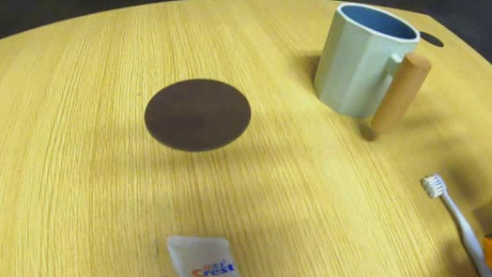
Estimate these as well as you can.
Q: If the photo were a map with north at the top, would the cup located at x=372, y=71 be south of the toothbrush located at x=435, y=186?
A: no
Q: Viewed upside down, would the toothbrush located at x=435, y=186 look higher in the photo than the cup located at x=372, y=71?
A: yes
